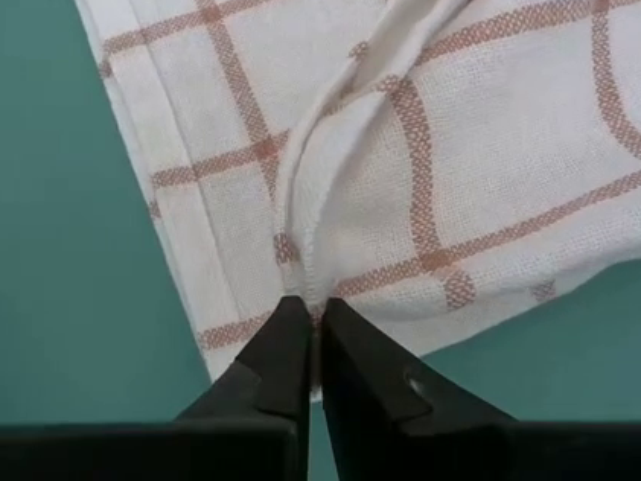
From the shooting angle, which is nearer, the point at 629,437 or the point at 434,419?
the point at 629,437

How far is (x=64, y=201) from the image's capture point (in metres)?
0.15

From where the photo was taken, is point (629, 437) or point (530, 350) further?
point (530, 350)

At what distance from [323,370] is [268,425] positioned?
57 mm

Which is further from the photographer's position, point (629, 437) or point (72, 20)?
point (72, 20)

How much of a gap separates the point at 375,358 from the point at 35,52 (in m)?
0.15

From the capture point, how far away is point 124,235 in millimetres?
156

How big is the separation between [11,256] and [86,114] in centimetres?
5.3

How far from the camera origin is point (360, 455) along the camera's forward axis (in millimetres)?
73

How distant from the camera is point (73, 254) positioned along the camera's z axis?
6.07 inches

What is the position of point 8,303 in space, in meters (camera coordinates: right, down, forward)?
(-0.102, 0.021, 0.151)

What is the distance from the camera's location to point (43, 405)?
150 millimetres

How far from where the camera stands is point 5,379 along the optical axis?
0.15 metres

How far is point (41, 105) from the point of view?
0.15 meters

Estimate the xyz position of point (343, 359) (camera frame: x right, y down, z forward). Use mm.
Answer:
(3, 19, 80)

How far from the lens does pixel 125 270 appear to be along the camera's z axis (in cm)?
15.6

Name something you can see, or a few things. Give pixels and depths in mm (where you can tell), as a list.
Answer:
- cloth (312, 321): 95 mm
- towel (299, 264)

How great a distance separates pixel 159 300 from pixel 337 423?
91 mm
